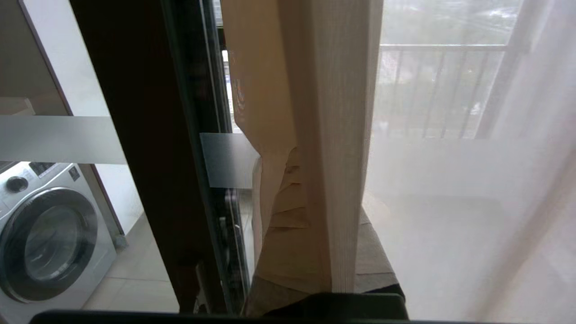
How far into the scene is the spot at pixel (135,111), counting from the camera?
I'd estimate 31.6 centimetres.
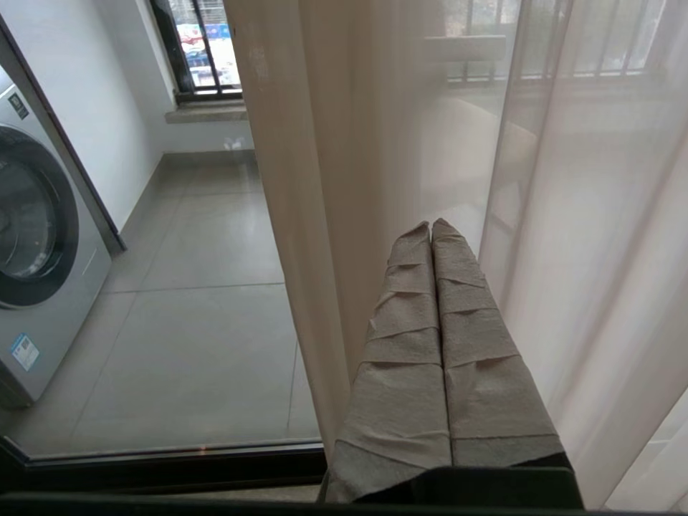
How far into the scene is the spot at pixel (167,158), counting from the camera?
I'd estimate 228.8 centimetres.
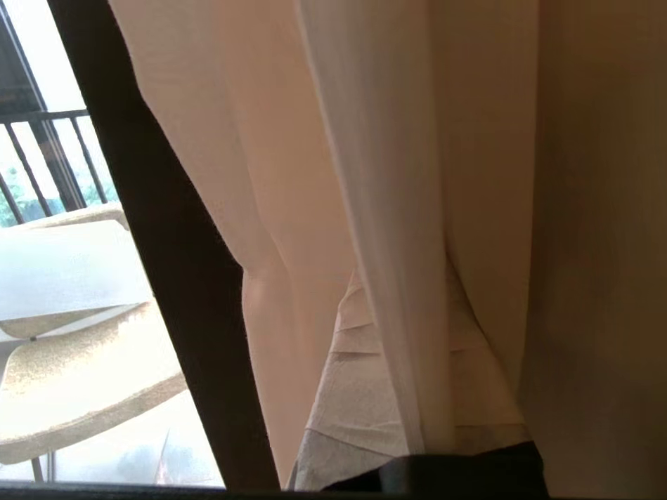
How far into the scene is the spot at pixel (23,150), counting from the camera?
I'd estimate 192.6 centimetres.
